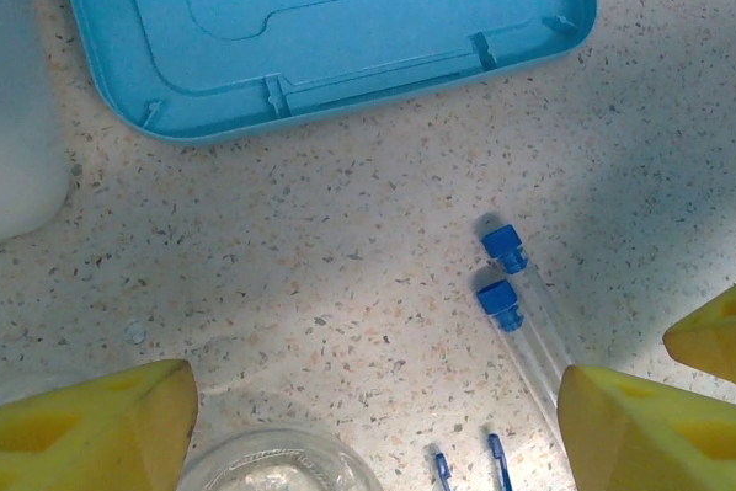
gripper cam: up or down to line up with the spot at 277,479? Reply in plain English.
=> Looks like down.
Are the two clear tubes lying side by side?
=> Yes, they are.
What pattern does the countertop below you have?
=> It is pale with small brown, grey and tan speckles scattered all over it.
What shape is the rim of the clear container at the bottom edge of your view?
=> Round
